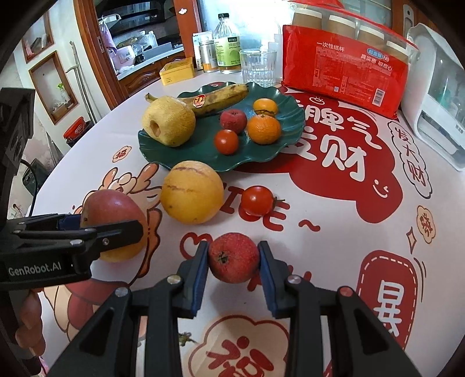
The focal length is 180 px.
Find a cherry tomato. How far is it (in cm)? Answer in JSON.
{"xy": [257, 201], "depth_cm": 14.8}
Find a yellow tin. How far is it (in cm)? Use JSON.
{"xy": [177, 70], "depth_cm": 39.9}
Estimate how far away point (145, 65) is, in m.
0.967
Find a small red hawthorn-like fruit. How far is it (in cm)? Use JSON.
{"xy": [233, 257], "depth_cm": 10.1}
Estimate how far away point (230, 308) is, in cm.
11.9
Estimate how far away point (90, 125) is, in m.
0.894
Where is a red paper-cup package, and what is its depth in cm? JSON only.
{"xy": [342, 72], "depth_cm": 22.9}
